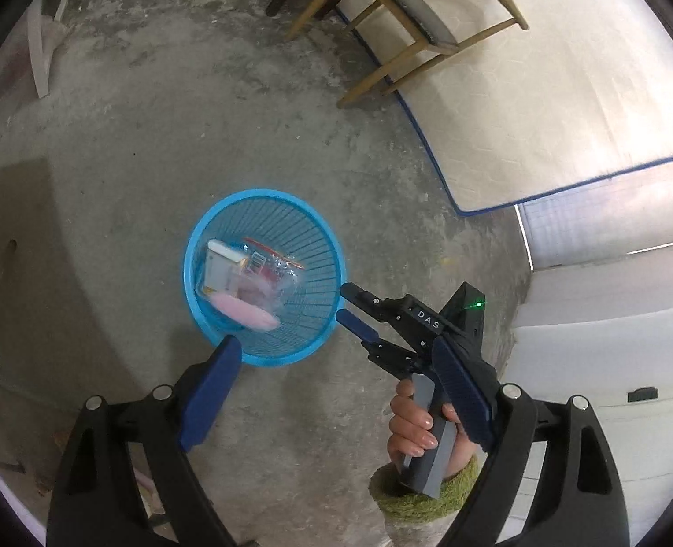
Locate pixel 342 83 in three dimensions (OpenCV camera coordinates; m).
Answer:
(0.020, -0.700, 0.816)

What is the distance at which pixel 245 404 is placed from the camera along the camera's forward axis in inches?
20.57

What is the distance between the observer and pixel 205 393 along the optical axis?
7.9cm

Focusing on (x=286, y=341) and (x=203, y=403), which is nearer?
(x=203, y=403)

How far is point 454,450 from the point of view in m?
0.194

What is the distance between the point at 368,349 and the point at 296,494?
589 millimetres

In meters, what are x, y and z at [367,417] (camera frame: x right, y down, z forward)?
(0.092, 0.426, 0.716)

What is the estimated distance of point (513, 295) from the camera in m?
1.577

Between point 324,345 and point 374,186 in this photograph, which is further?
point 374,186

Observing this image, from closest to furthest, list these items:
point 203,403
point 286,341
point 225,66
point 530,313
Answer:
point 203,403 → point 286,341 → point 225,66 → point 530,313

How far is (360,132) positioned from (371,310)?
781 millimetres

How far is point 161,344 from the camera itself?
43.9cm

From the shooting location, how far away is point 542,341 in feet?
4.713

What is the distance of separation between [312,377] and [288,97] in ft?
2.572

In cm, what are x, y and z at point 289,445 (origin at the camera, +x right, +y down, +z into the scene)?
(-11.7, 42.6, 56.6)

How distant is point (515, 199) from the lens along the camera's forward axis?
0.941 m

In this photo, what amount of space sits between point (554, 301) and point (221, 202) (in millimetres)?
2207

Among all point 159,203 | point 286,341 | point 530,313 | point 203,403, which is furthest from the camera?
point 530,313

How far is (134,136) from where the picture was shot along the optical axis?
1.369ft

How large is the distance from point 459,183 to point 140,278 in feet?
3.973

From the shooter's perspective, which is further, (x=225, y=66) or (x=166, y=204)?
(x=225, y=66)

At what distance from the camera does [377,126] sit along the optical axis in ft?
2.926

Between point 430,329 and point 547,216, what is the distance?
230.7cm
